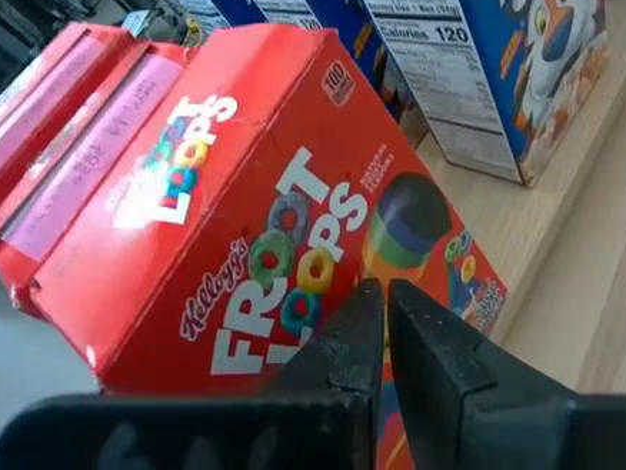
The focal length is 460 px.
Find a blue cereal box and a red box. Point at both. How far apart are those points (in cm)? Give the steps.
Blue cereal box: at (489, 20), depth ≈ 12.9 cm
Red box: at (267, 199), depth ≈ 8.2 cm
Offset in the image plane ≈ 7.5 cm
Depth offset = 12.9 − 8.2 = 4.7 cm
Distance = √(offset in the image plane² + depth offset²) = √(7.5² + 4.7²) = 8.9 cm
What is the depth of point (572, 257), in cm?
20.8
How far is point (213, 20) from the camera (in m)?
0.219
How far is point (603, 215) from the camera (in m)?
0.211
